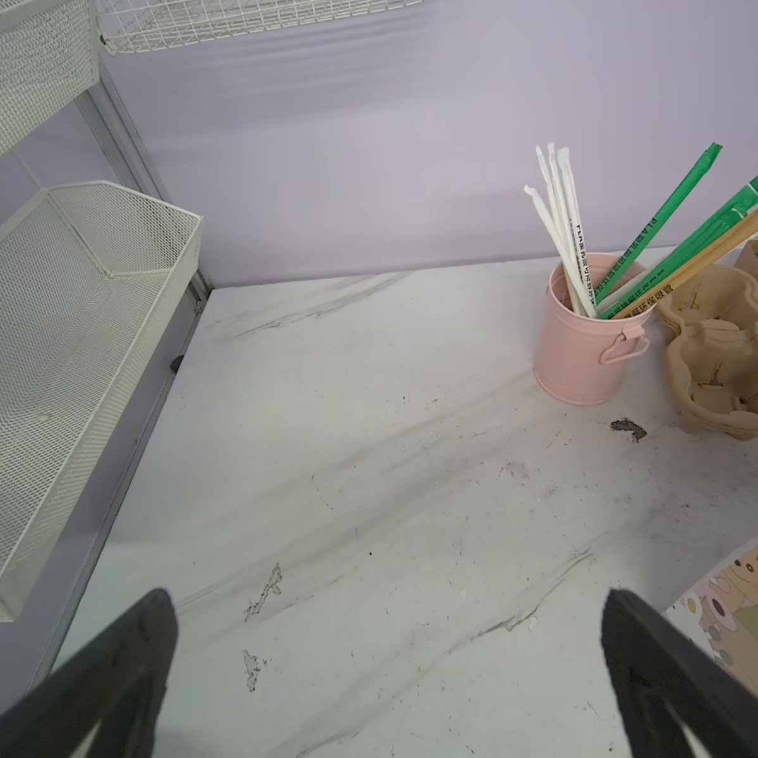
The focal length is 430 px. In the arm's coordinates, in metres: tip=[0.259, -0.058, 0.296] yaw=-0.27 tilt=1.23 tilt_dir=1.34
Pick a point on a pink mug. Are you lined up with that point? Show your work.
Pink mug: at (588, 348)
Where the gripper would land, going straight down: (437, 748)
Offset right in the image ~ 0.164 m
Offset up in the image ~ 0.257 m
Image right, in the arm's axes = (cos(yaw), sin(yaw)) = (cos(-0.27), sin(-0.27)) = (0.964, -0.267)
Image up, in the arm's axes = (-sin(yaw), cos(yaw)) = (0.267, 0.964)
Move = offset right * image right + offset up * image up = 0.164 * (0.964, -0.267) + 0.257 * (0.267, 0.964) = (0.227, 0.204) m
Target = tip + move = (0.259, -0.058) + (0.227, 0.204) = (0.486, 0.146) m
Length of the move = sqrt(0.227**2 + 0.204**2) = 0.305 m
Lined up (within 0.02 m)? 0.305 >= 0.02, so no
